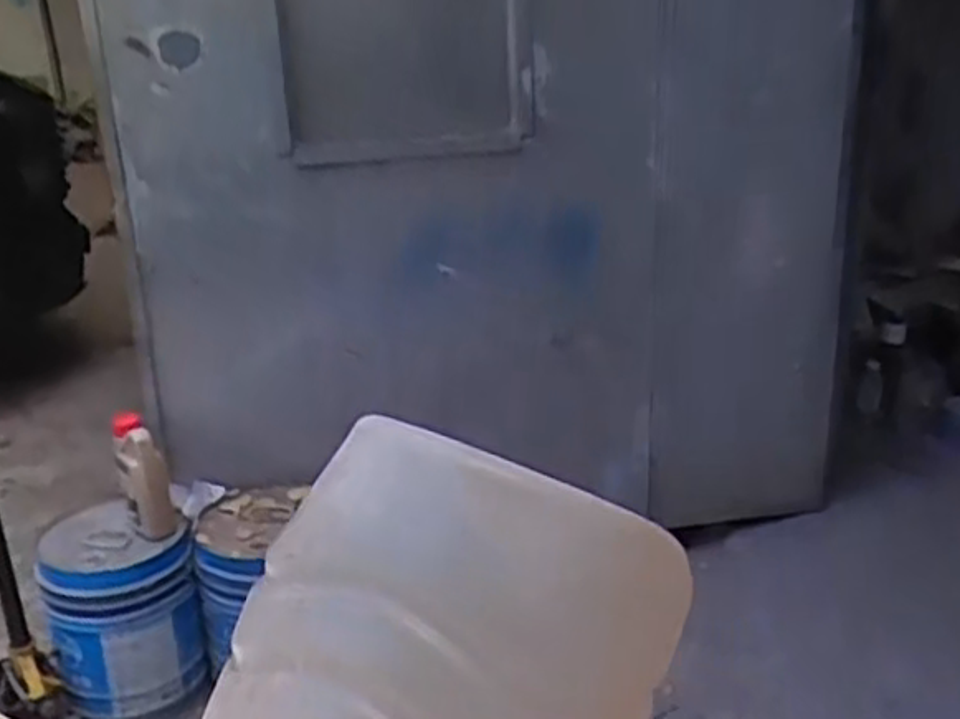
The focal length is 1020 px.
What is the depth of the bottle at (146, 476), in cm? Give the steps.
Opposite edges: (127, 411), (161, 540)
Actual size ≈ 22.9 cm
Size in the image = √((161 - 127)² + (540 - 411)²) = 133 px
Depth = focal length × actual size / size in the image = 1020 × 22.9 / 133 = 175.6 cm
